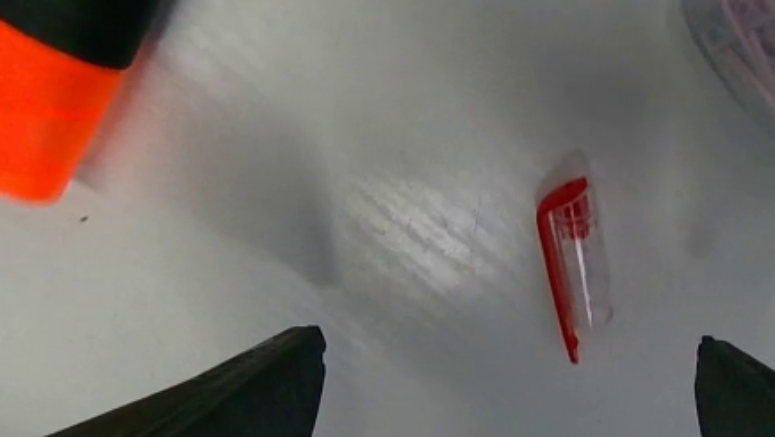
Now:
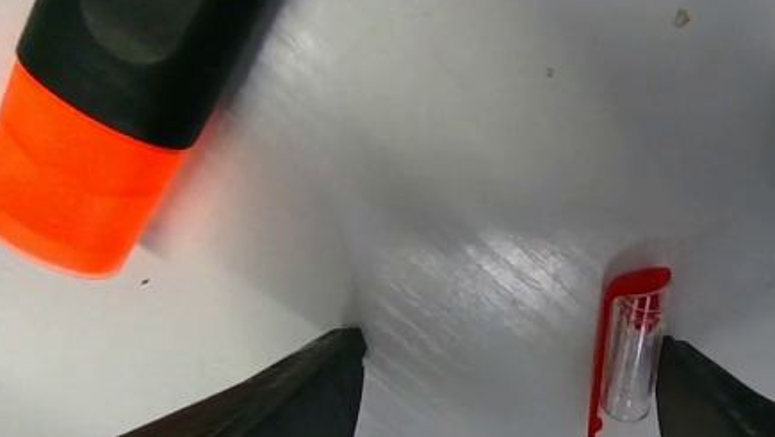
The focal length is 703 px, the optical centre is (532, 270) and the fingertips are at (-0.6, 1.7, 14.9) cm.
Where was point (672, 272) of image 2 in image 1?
[588, 180]
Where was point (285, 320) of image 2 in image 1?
[229, 252]
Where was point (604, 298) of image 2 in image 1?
[533, 213]
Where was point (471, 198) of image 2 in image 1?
[399, 120]
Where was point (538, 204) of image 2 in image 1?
[462, 122]
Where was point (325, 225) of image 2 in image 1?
[261, 154]
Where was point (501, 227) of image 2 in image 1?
[430, 147]
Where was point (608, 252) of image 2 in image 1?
[531, 166]
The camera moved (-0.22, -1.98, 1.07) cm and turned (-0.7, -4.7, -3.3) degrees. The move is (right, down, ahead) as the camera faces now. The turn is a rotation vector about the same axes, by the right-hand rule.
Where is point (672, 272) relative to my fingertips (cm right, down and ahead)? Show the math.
In image 1: (588, 180)
Lens distortion: small
With the camera's turn undone = (588, 180) rotated by (0.7, 4.7, 3.3) degrees = (652, 175)
Parallax in y = 175 - 272 = -97 px
Pixels from centre = 175 - 270 = -95 px
Depth = (focal length · move down - pixels from centre · move ahead) / parallax = (703 · (-1.98) - (-95) · 1.07) / (-97) = (-1391.94 - (-101.65)) / (-97) = -1290.29 / (-97) = 13.3 cm
Right of the camera = (x - centre x) · depth / focal length = (672 - 532) · 13.3 / 703 = 2.6 cm
Down from the camera = (y - centre y) · depth / focal length = (272 - 270) · 13.3 / 703 = 0.0 cm
From the fingertips = (right, down, depth) - fingertips = (2.6, 0.0, 13.3) - (-0.6, 1.7, 14.9) = (3.2, -1.7, -1.6) cm
Between the fingers? no
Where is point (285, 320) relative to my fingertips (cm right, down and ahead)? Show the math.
In image 1: (229, 252)
Lens distortion: small
With the camera's turn undone = (229, 252) rotated by (0.7, 4.7, 3.3) degrees = (297, 229)
Parallax in y = 229 - 320 = -91 px
Pixels from centre = 229 - 270 = -41 px
Depth = (focal length · move down - pixels from centre · move ahead) / parallax = (703 · (-1.98) - (-41) · 1.07) / (-91) = (-1391.94 - (-43.87)) / (-91) = -1348.07 / (-91) = 14.8 cm
Right of the camera = (x - centre x) · depth / focal length = (285 - 532) · 14.8 / 703 = -5.2 cm
Down from the camera = (y - centre y) · depth / focal length = (320 - 270) · 14.8 / 703 = 1.1 cm
From the fingertips = (right, down, depth) - fingertips = (-5.2, 1.1, 14.8) - (-0.6, 1.7, 14.9) = (-4.6, -0.6, -0.1) cm
Between the fingers? maybe
